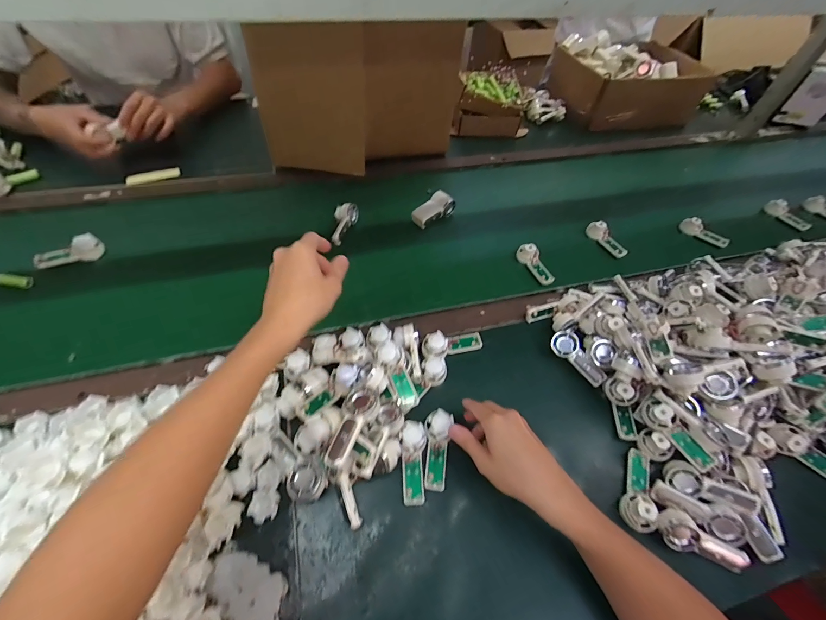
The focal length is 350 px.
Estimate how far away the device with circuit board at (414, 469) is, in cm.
42.9
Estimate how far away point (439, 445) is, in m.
0.431
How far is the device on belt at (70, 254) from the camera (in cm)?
60.1
